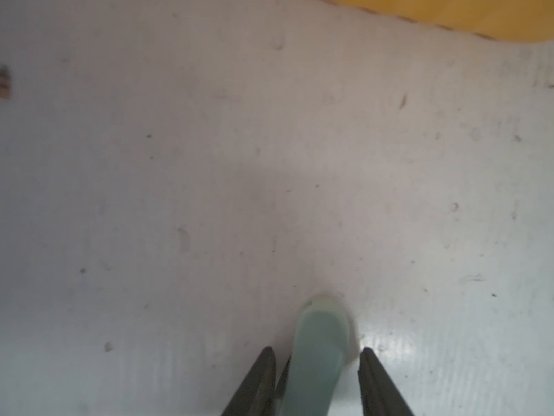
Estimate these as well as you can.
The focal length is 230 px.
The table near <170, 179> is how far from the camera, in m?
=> around 0.098 metres
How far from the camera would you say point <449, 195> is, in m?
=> around 0.093 metres
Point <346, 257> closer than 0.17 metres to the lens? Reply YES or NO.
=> YES
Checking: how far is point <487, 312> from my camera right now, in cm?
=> around 9.2 centimetres
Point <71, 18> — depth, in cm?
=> around 9.8 centimetres
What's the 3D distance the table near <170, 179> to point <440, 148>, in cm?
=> around 11.2 centimetres
